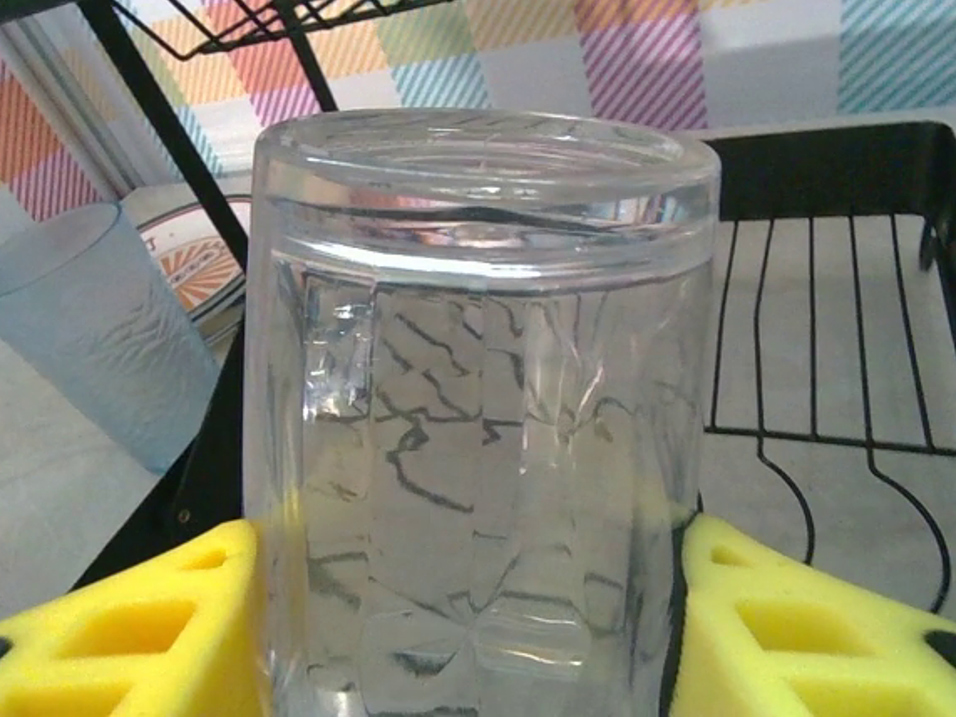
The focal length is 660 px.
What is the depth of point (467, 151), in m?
0.11
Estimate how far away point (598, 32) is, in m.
0.49
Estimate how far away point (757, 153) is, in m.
0.33
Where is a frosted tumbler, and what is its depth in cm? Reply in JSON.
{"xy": [76, 294], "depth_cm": 29.5}
